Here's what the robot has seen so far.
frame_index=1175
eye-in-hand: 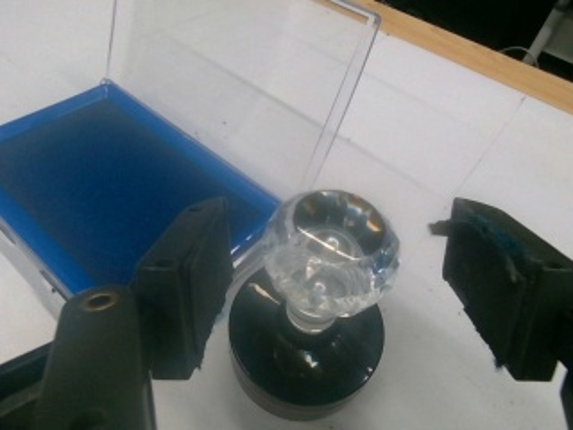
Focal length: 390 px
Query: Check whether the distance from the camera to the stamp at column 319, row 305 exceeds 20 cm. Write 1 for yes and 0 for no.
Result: 0
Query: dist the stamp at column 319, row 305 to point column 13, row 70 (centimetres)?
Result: 25.8 cm
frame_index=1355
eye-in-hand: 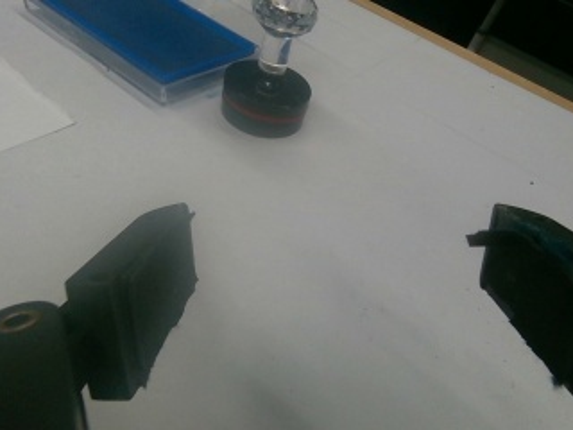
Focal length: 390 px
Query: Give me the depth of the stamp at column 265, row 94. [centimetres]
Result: 22.2 cm
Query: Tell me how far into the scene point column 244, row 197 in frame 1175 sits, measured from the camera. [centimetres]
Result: 17.2 cm
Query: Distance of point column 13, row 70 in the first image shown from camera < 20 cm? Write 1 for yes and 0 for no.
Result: 0
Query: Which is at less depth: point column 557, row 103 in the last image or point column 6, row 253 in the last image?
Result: point column 6, row 253 in the last image
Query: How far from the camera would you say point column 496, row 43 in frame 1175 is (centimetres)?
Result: 146.9 cm
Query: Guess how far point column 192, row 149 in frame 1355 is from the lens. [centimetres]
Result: 21.4 cm
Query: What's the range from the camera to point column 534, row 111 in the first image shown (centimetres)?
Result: 26.4 cm
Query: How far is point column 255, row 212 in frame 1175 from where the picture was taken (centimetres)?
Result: 16.7 cm
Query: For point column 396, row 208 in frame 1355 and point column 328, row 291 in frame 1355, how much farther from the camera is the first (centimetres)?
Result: 4.6 cm
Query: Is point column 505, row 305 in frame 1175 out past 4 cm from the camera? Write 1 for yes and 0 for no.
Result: 1
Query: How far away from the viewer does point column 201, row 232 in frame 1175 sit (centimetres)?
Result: 8.7 cm
